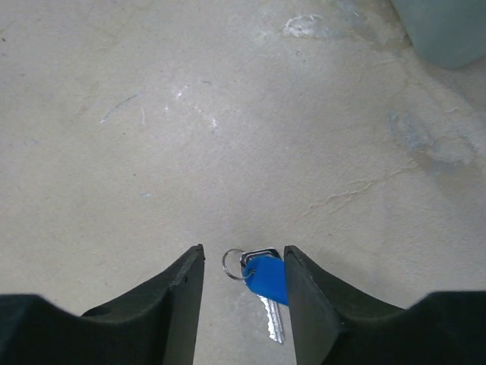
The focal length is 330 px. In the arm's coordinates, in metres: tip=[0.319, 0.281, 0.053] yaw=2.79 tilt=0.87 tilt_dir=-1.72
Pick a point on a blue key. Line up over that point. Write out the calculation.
Blue key: pixel (263, 273)
Where the gripper would land: (260, 235)
Gap right in the image ≈ 0.003 m
Gap up in the image ≈ -0.019 m
Image right, in the arm's axes = (cos(yaw), sin(yaw)) = (cos(2.79), sin(2.79)) = (-0.939, 0.344)
Image up, in the arm's axes = (-sin(yaw), cos(yaw)) = (-0.344, -0.939)
Move = gap right × image right + gap up × image up = 0.003 × (-0.939, 0.344) + (-0.019) × (-0.344, -0.939) = (0.004, 0.019) m
Goal = tip + move = (0.319, 0.281) + (0.004, 0.019) = (0.323, 0.300) m
Distance to move = √(0.004² + 0.019²) = 0.019 m
Lined up already (within 0.02 m)? 0.019 < 0.02, so yes
